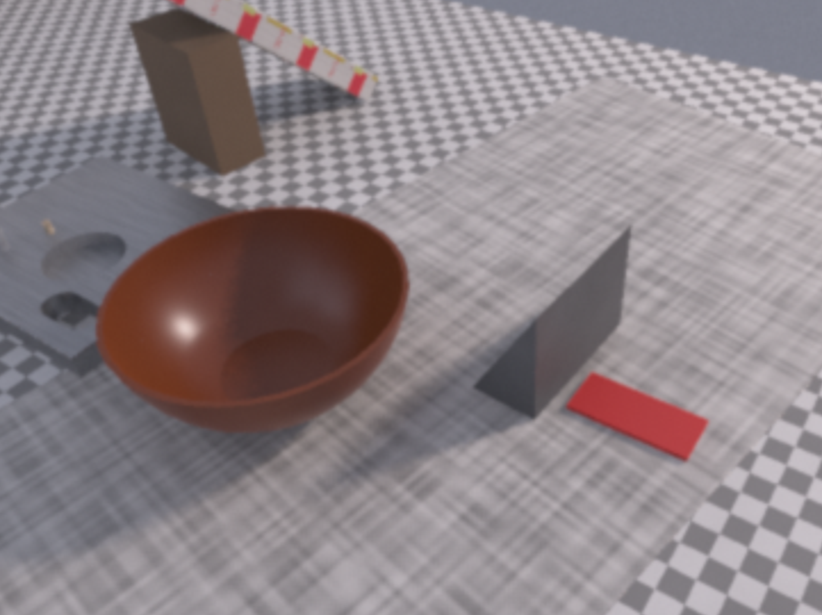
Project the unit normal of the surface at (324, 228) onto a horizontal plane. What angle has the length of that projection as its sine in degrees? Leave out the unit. 74
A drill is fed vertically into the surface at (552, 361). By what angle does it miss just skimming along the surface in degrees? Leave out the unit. 0
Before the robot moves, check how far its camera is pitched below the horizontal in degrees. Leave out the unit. 41
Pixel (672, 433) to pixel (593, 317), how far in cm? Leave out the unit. 7.1
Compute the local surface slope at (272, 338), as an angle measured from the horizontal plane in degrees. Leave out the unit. 2
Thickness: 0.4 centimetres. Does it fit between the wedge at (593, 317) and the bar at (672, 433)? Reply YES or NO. YES
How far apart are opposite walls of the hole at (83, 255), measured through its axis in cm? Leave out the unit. 5.0
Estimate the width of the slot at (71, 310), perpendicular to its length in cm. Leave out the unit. 2.2
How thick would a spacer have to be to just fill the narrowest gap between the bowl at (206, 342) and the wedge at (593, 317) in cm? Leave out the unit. 4.8
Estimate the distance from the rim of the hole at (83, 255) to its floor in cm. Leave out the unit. 0.9
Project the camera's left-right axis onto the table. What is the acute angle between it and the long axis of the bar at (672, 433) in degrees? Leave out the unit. 37
